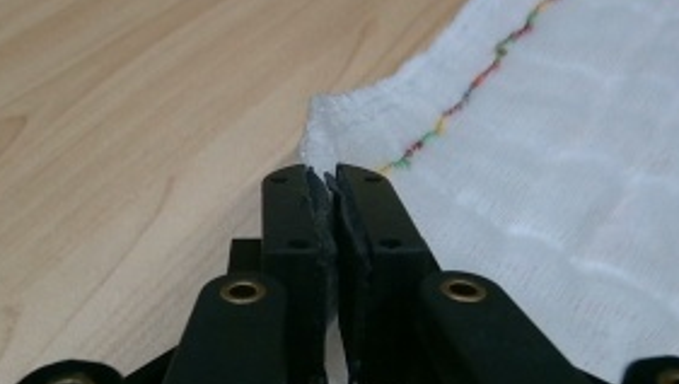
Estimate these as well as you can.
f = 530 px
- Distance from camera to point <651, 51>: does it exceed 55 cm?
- no
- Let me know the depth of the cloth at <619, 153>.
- 20.8 cm
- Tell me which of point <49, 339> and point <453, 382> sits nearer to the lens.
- point <453, 382>
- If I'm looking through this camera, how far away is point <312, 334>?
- 8.1 cm
